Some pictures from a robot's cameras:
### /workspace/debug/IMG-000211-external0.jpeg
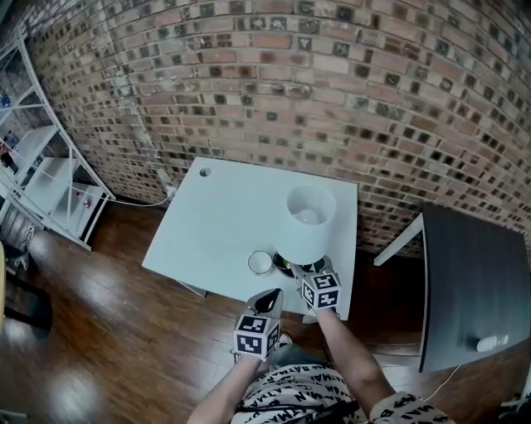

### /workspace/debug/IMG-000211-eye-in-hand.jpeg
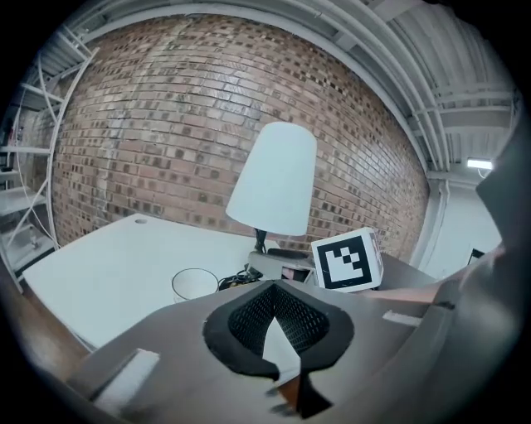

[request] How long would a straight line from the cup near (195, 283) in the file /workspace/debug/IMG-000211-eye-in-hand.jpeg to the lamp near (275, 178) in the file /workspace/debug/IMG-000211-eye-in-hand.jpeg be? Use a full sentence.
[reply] As the crow flies, the cup near (195, 283) in the file /workspace/debug/IMG-000211-eye-in-hand.jpeg to the lamp near (275, 178) in the file /workspace/debug/IMG-000211-eye-in-hand.jpeg is 237mm.
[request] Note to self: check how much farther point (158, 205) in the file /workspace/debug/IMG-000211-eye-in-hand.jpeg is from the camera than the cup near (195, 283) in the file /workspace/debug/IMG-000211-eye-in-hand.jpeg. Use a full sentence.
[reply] Point (158, 205) in the file /workspace/debug/IMG-000211-eye-in-hand.jpeg sits deeper in the scene than the cup near (195, 283) in the file /workspace/debug/IMG-000211-eye-in-hand.jpeg, by 327mm.
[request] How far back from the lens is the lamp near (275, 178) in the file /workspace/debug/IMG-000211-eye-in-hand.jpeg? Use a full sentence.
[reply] Looking through the camera, the lamp near (275, 178) in the file /workspace/debug/IMG-000211-eye-in-hand.jpeg is about 172mm away.
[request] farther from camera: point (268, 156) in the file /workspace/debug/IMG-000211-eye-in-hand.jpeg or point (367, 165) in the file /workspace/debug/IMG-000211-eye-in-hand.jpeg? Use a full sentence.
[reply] Between point (367, 165) in the file /workspace/debug/IMG-000211-eye-in-hand.jpeg and point (268, 156) in the file /workspace/debug/IMG-000211-eye-in-hand.jpeg, the one that lies farther from the camera is point (367, 165) in the file /workspace/debug/IMG-000211-eye-in-hand.jpeg.
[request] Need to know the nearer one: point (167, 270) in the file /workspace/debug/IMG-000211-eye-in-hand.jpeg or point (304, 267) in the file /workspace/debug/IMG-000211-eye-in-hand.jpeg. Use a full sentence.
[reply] In the depth comparison of point (167, 270) in the file /workspace/debug/IMG-000211-eye-in-hand.jpeg and point (304, 267) in the file /workspace/debug/IMG-000211-eye-in-hand.jpeg, the closer one is point (304, 267) in the file /workspace/debug/IMG-000211-eye-in-hand.jpeg.
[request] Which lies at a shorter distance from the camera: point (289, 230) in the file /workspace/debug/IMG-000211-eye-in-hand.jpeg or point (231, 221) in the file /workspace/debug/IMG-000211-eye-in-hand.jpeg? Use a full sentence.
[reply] Of the two, point (289, 230) in the file /workspace/debug/IMG-000211-eye-in-hand.jpeg and point (231, 221) in the file /workspace/debug/IMG-000211-eye-in-hand.jpeg, the one nearest the camera is point (289, 230) in the file /workspace/debug/IMG-000211-eye-in-hand.jpeg.
